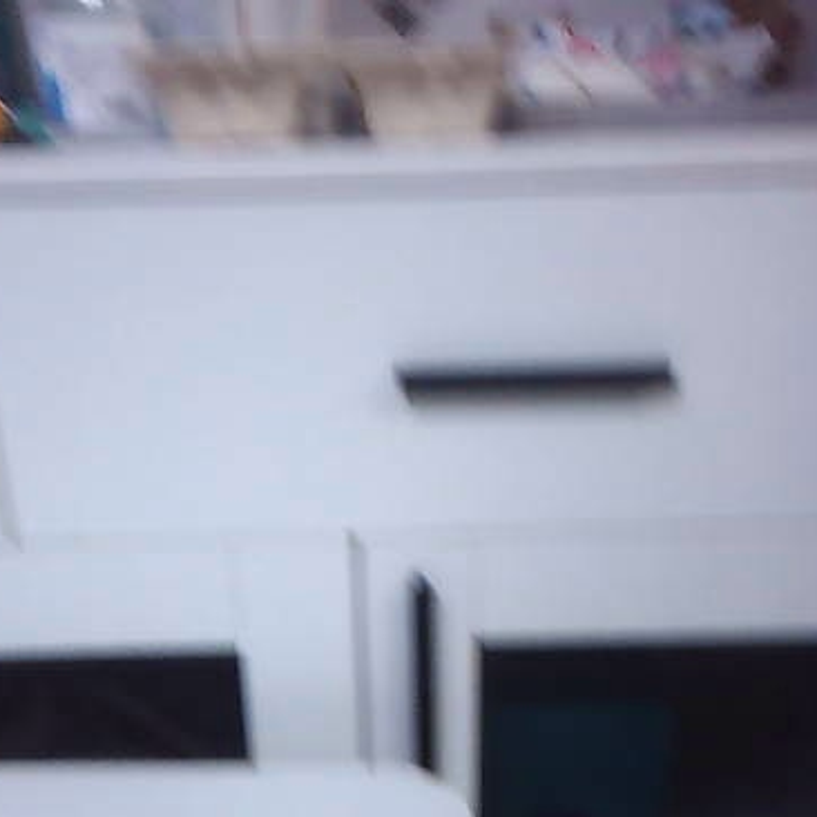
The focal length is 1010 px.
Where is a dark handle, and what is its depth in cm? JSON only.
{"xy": [623, 378], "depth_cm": 54.4}
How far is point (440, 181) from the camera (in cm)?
51.8
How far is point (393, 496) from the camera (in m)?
0.579
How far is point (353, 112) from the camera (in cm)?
54.6
